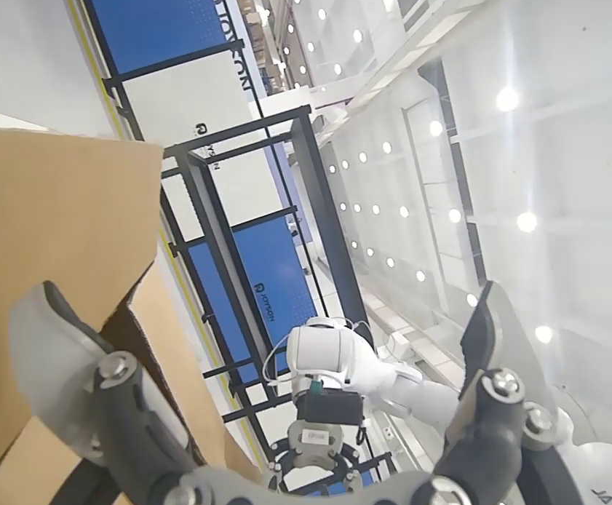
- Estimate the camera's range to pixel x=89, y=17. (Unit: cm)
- Approx. 258.4 cm.
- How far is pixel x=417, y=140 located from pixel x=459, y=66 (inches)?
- Approx. 53.8 in.
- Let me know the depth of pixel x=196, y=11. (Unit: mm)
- Approx. 2683 mm.
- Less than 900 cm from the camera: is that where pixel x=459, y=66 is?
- Yep.
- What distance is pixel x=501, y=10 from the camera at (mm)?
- Approx. 4454 mm.
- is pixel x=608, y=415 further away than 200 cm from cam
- Yep.
